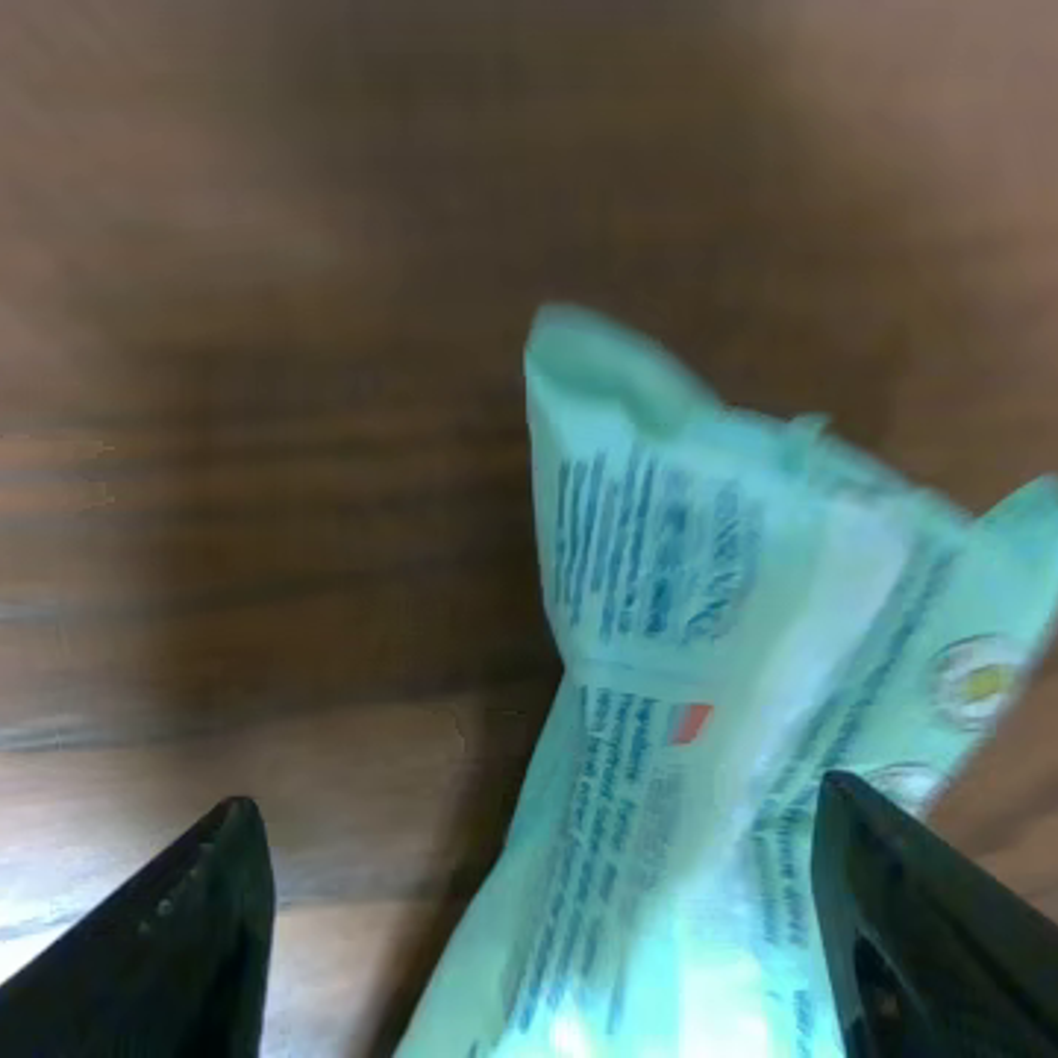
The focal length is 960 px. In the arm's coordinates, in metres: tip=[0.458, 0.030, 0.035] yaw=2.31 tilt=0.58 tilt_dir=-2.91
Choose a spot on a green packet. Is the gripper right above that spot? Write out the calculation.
Green packet: at (803, 618)
Going straight down, the gripper lands at: (427, 790)
Gap right in the picture ≈ 0.037 m
Gap up in the picture ≈ 0.024 m
Picture right, in the arm's axes = (cos(yaw), sin(yaw)) = (cos(2.31), sin(2.31)) = (-0.674, 0.739)
Picture up, in the arm's axes = (-sin(yaw), cos(yaw)) = (-0.739, -0.674)
Move = gap right * picture right + gap up * picture up = 0.037 * (-0.674, 0.739) + 0.024 * (-0.739, -0.674) = (-0.043, 0.011) m
New position = tip + move = (0.458, 0.030) + (-0.043, 0.011) = (0.415, 0.041) m
Distance to move = sqrt((-0.043)^2 + 0.011^2) = 0.044 m
Lined up (within 0.02 m)? 0.044 >= 0.02, so no
